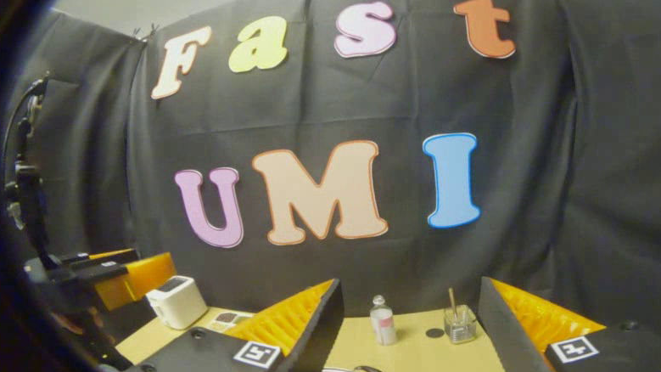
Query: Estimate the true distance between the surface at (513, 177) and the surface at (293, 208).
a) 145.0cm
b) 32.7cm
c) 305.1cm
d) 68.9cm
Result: d
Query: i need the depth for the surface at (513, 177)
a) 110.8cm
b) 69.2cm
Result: b
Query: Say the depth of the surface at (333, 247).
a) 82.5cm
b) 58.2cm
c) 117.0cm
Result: a
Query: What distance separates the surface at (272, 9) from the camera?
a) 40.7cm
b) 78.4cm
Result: b
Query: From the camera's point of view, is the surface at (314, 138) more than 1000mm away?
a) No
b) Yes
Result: a
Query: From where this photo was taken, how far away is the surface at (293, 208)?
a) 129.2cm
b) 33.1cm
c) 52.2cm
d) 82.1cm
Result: d
